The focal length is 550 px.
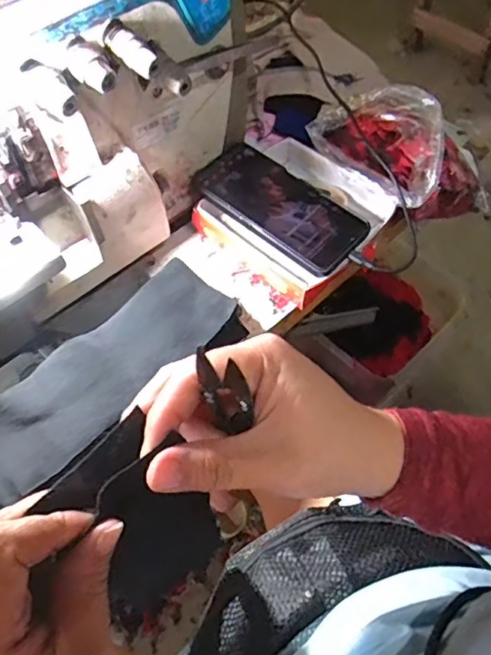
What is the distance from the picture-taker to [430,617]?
0.310 m

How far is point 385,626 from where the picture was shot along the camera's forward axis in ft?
1.003

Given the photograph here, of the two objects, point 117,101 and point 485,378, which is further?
point 485,378

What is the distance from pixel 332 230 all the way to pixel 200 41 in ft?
0.631

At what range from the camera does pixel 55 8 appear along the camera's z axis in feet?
1.149

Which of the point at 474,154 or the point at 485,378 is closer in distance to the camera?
the point at 474,154

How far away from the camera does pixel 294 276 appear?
498mm

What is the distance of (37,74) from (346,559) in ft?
1.265

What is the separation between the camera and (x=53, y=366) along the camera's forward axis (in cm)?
38.7

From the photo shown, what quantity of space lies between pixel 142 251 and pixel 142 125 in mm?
112

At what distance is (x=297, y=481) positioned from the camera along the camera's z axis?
24.0 centimetres

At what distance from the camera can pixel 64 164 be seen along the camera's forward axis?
0.407m

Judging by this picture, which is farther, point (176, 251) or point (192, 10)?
point (176, 251)

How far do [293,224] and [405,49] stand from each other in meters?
1.949

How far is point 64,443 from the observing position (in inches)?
14.60

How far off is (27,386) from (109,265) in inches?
5.63

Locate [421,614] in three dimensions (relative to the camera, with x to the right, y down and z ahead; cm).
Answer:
(9.9, 16.1, 31.1)

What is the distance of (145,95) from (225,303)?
0.175m

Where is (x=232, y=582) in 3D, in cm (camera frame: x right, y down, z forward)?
(-0.9, 18.1, 39.4)

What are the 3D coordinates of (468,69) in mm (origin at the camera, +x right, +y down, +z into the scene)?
(808, -933, 1976)

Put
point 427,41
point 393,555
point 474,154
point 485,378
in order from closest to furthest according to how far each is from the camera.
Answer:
point 393,555, point 474,154, point 485,378, point 427,41

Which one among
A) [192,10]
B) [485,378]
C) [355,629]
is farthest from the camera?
[485,378]

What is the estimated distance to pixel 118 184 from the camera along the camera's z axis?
436 mm
